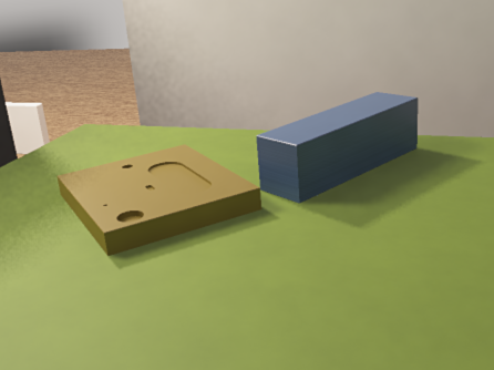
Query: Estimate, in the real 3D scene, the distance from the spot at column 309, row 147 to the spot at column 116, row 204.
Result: 23.1 cm.
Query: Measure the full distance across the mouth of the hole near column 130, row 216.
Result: 3.0 cm.
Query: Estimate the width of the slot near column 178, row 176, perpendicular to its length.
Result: 4.8 cm.
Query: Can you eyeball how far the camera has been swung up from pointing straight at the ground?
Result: 68°.
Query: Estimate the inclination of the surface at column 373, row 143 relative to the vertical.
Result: 0°.
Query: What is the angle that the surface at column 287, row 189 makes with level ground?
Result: 90°.
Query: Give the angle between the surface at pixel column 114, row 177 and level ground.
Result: 0°.
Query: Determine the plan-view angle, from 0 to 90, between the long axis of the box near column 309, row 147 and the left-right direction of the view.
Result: 43°.
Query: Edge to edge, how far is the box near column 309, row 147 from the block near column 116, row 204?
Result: 2.8 cm.
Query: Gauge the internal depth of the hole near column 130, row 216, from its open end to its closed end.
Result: 0.7 cm.
